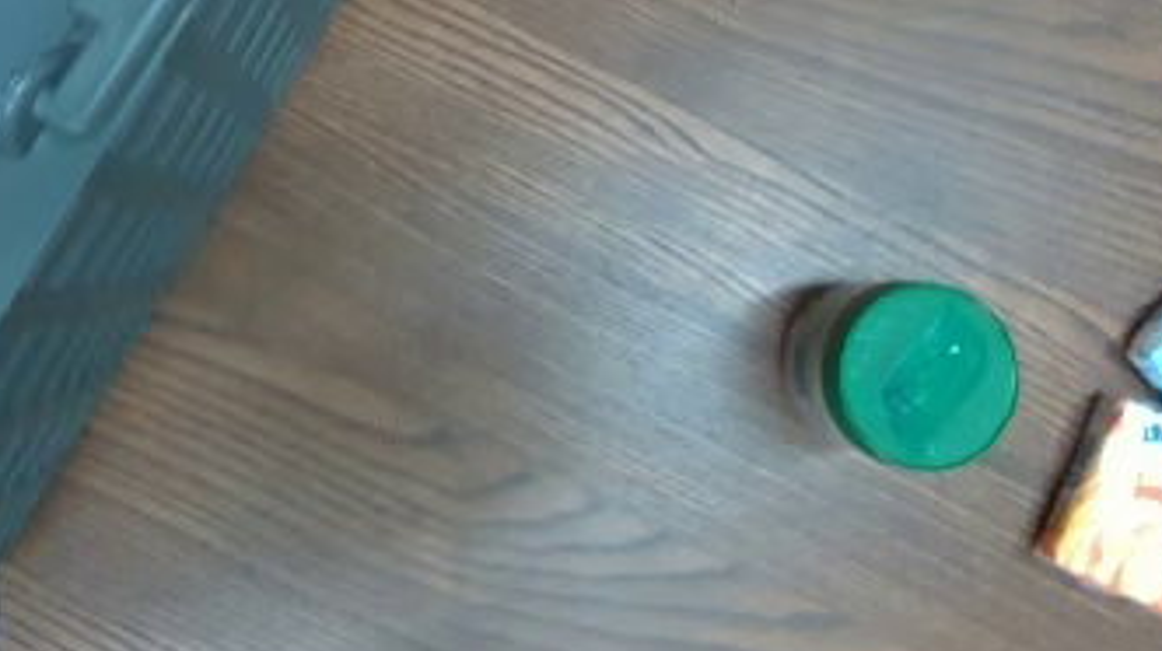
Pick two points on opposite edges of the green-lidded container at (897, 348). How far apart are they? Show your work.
True size ≈ 6.3 cm
Edges: (901, 285), (901, 467)
Size in pixels = 467 - 285 = 182 px
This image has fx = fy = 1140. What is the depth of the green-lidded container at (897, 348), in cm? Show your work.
Depth = focal length × true size / size in pixels = 1140 × 6.3 / 182 = 39.5 cm
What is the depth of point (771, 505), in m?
0.470
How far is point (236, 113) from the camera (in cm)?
39.0
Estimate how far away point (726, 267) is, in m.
0.479
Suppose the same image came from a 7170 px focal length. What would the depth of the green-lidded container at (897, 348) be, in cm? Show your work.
Depth = focal length × true size / size in pixels = 7170 × 6.3 / 182 = 248.2 cm
